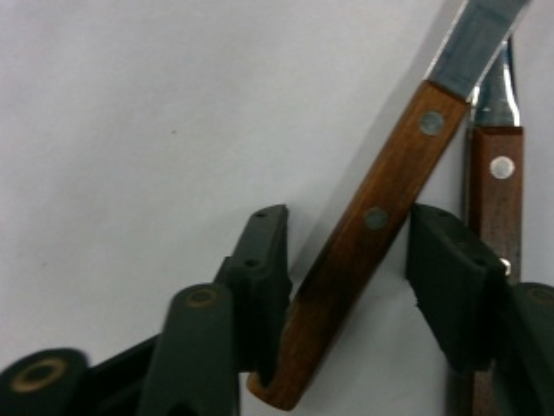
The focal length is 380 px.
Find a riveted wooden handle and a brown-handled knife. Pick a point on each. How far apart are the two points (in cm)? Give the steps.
Riveted wooden handle: pixel (373, 219), depth ≈ 10.1 cm
Brown-handled knife: pixel (496, 134), depth ≈ 9.9 cm
Difference across the image ≈ 3.9 cm
Depth difference = 10.1 - 9.9 = 0.2 cm
Total distance = √(difference across the image² + depth difference²) = √(3.9² + 0.2²) = 3.9 cm
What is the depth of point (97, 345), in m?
0.116
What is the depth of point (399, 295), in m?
0.111
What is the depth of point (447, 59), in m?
0.096
